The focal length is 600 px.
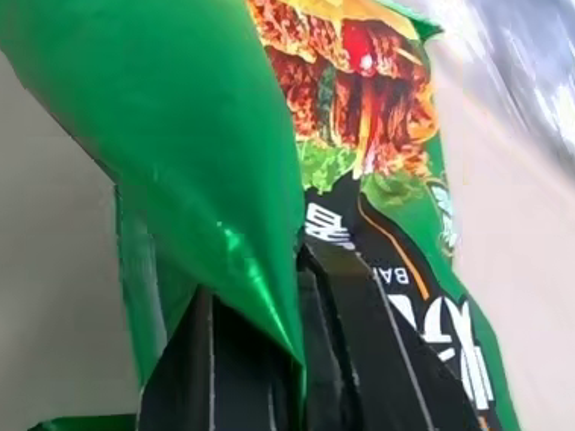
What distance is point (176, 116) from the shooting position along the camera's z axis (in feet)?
0.236

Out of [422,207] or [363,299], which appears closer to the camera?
[363,299]

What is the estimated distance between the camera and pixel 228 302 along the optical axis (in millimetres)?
65

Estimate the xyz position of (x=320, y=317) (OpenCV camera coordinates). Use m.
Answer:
(0.003, 0.011, 0.067)

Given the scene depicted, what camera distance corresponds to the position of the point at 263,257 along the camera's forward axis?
0.066 metres

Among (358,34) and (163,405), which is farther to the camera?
(358,34)

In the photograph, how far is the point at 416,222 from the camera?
0.134 metres

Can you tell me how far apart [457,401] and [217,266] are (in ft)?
0.093

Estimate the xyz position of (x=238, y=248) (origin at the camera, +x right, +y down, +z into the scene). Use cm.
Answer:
(-0.5, 0.4, 6.5)

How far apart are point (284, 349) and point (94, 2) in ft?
0.180

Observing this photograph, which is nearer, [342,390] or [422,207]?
[342,390]

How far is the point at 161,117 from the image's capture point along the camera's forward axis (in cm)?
7.2

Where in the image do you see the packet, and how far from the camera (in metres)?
(191,73), 0.075 metres

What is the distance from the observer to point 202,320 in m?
0.064

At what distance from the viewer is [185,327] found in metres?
0.064

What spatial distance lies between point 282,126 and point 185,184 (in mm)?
17

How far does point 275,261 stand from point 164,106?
24 millimetres

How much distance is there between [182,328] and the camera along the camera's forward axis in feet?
0.211
